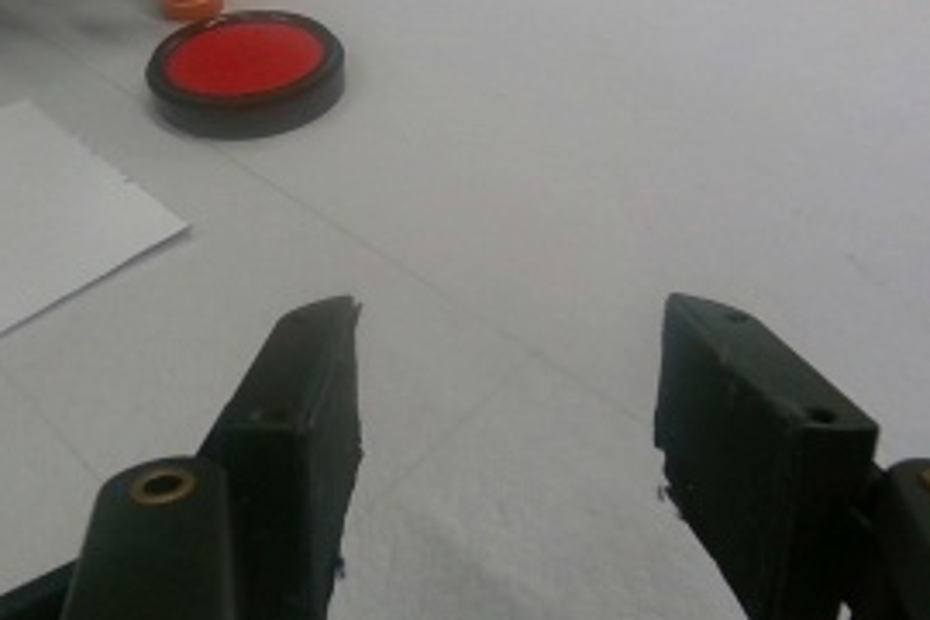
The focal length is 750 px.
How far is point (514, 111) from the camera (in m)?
0.259
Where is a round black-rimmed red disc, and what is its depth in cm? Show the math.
Location: (242, 74)
Edge pixels: (149, 74), (342, 74)
Apparent size = 342 − 149 = 193 px
Physical size ≈ 6.6 cm
Depth = focal length × physical size / apparent size = 750 × 6.6 / 193 = 25.6 cm
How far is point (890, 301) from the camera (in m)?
0.196
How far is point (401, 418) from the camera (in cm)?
17.1
